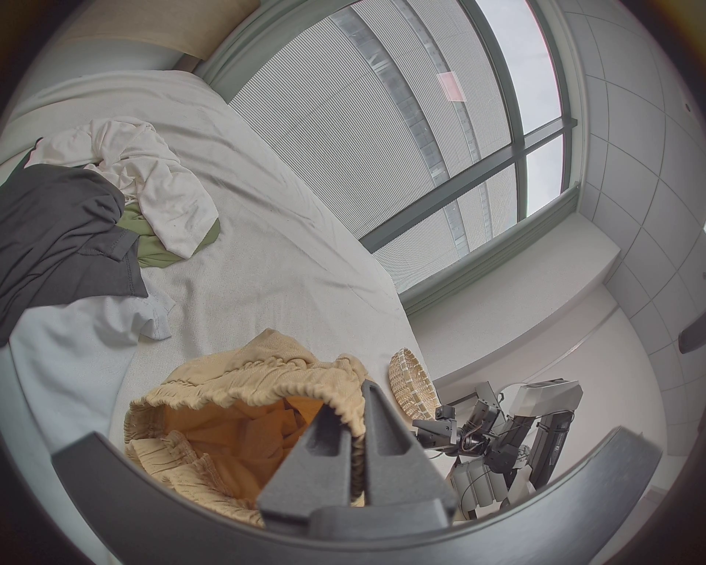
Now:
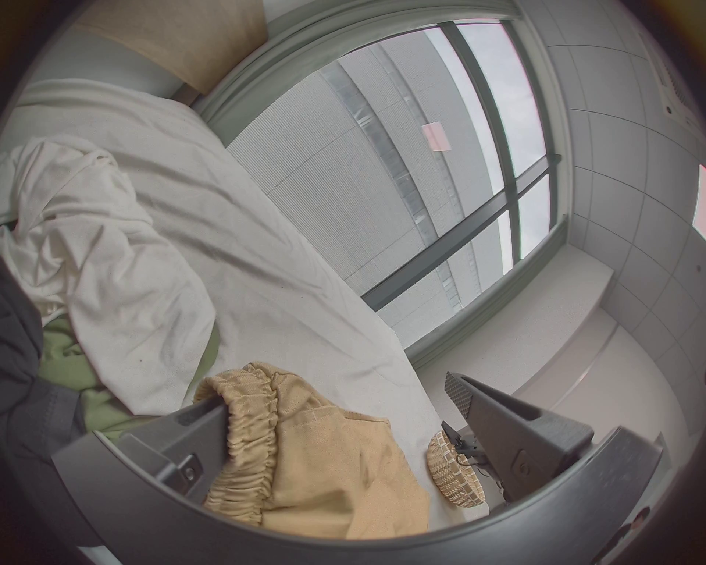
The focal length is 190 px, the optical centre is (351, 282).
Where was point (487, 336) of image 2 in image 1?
[483, 289]
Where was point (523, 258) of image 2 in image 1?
[528, 216]
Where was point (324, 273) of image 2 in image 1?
[317, 210]
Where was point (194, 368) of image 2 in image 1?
[202, 236]
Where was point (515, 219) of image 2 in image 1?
[522, 175]
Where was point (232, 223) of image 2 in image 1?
[233, 164]
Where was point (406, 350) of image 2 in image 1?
[404, 291]
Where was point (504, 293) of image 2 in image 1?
[504, 249]
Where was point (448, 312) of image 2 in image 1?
[446, 261]
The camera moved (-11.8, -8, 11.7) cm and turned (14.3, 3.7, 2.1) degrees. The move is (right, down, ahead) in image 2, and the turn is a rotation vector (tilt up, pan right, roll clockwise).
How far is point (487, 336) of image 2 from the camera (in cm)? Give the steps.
Match in image 1: (483, 289)
Lens distortion: too large to triangulate
Estimated depth ≈ 169.4 cm
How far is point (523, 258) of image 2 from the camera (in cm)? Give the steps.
Match in image 1: (528, 216)
Lens distortion: too large to triangulate
Estimated depth ≈ 158.3 cm
